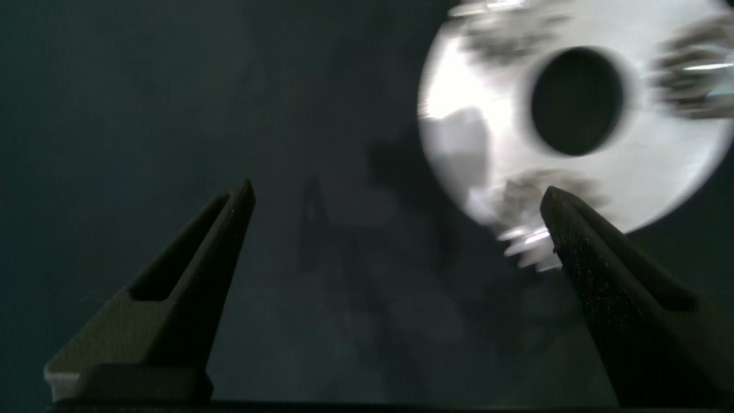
Prompt: I want the depth gap: how far behind the white disc at pixel x=482, y=137 is pixel x=317, y=305?
Response: 32 mm.

Prompt: How far does pixel x=590, y=106 lie from the point of view of this shot?
Response: 176 mm.

Prompt: Measure how far the white disc at pixel x=482, y=137 and pixel x=446, y=332 are from each other.
Response: 109 mm.

Prompt: Guess how far pixel x=547, y=96 is from the lens.
Response: 176 mm.

Prompt: What distance separates pixel x=446, y=332 from the camera?
Response: 209 mm.

